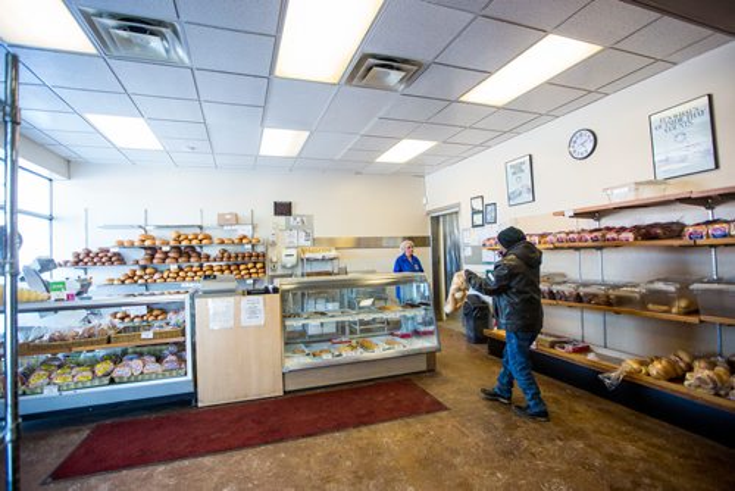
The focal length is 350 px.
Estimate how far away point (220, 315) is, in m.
3.238
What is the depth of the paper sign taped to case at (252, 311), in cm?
331.2
